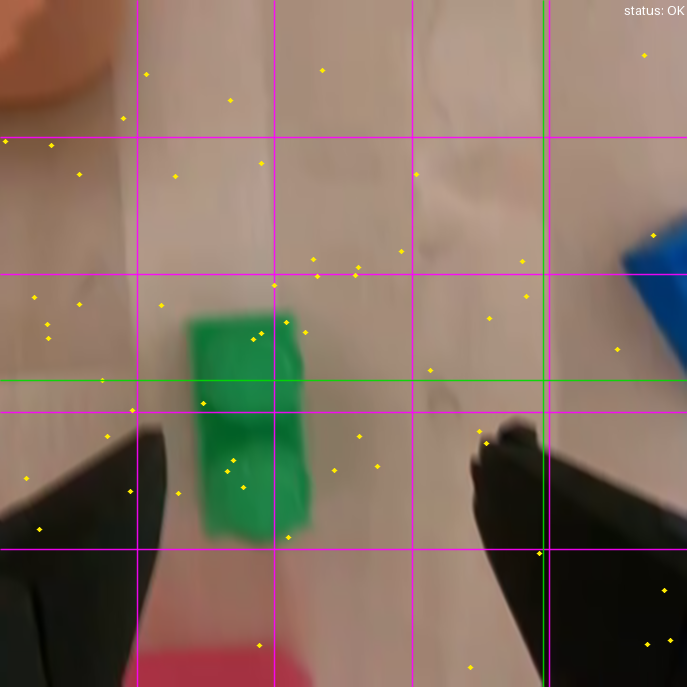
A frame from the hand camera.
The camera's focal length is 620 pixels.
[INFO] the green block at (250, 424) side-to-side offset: left: 1.1 cm
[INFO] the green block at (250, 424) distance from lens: 15.8 cm
